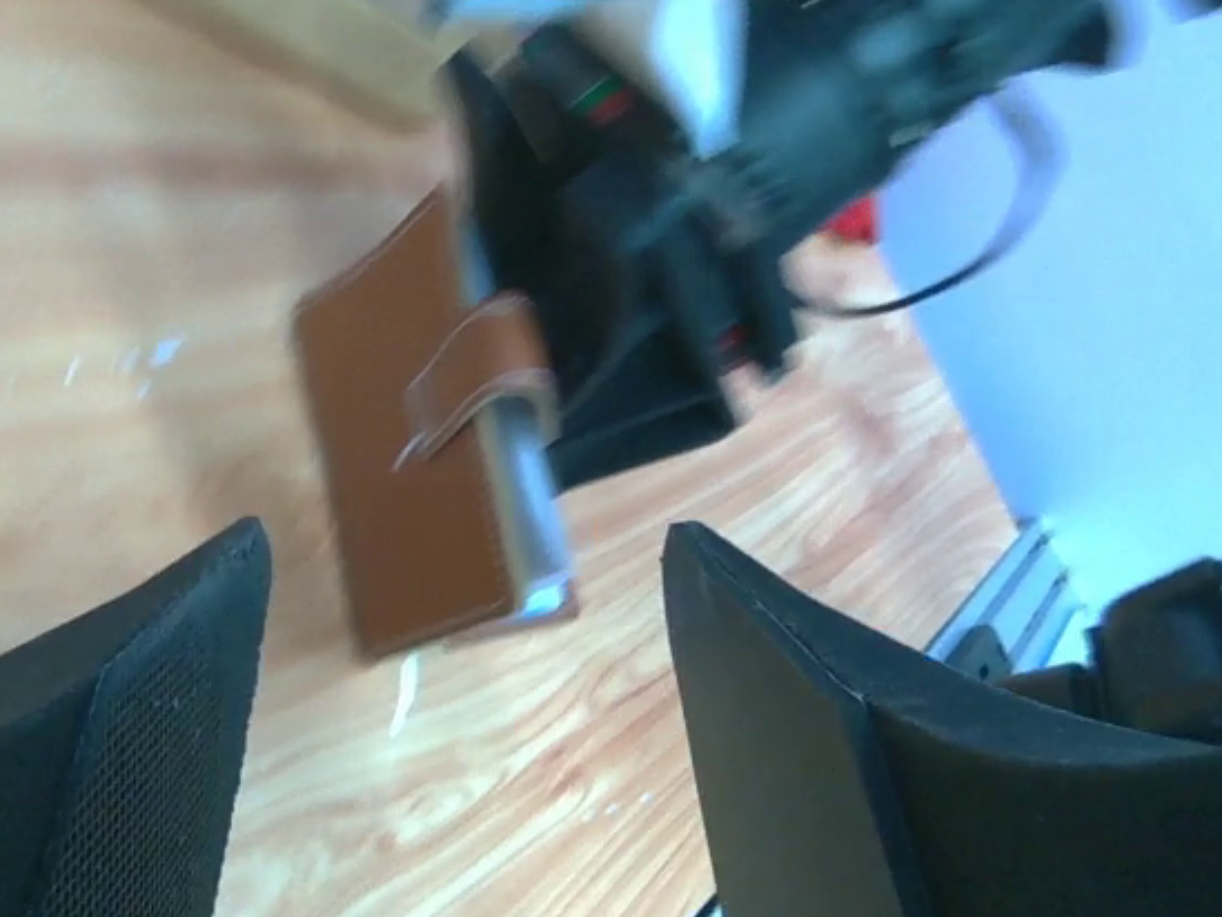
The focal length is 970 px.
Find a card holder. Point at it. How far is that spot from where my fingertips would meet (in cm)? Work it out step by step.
Where the fingertips would meet: pixel (473, 541), depth ≈ 14.9 cm
Card holder: pixel (424, 368), depth ≈ 24.0 cm
Ahead = object depth - fingertip depth = 24.0 - 14.9 = 9.1 cm
Right of the fingertips ≈ -1.3 cm
Down from the fingertips ≈ -3.2 cm
Straight-line distance = sqrt(ahead^2 + right^2 + down^2) = sqrt(9.1^2 + (-1.3)^2 + (-3.2)^2) = 9.7 cm
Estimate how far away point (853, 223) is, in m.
0.634
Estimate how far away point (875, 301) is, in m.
0.650
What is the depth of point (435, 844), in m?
0.249
